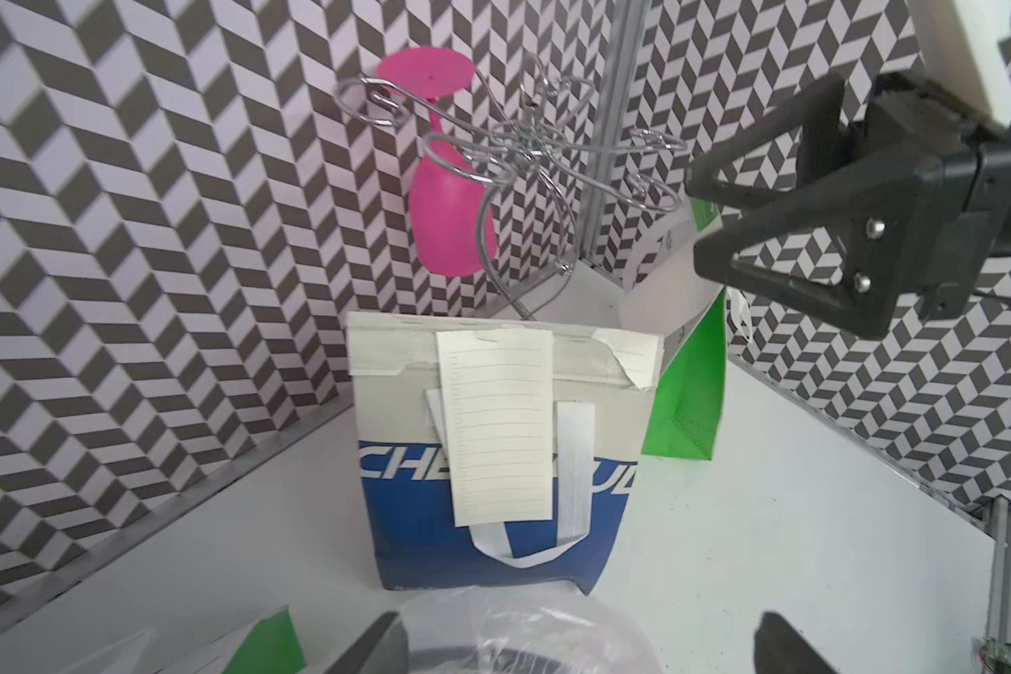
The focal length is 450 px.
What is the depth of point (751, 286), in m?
0.196
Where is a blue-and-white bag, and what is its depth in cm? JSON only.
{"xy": [605, 361], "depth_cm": 28.8}
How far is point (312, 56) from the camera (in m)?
0.351
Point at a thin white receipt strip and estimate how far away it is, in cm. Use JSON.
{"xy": [496, 364], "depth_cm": 27.6}
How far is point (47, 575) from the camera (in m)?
0.397
